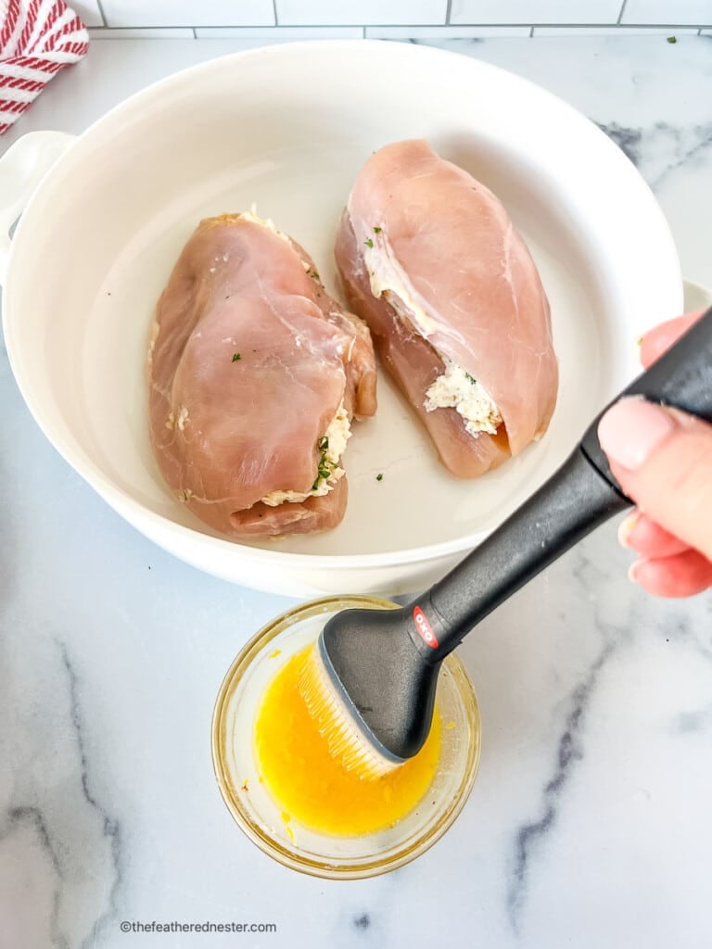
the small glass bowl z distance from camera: 0.495m.
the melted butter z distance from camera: 0.501m.
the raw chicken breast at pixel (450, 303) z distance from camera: 0.560m.
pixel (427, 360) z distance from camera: 0.577m.
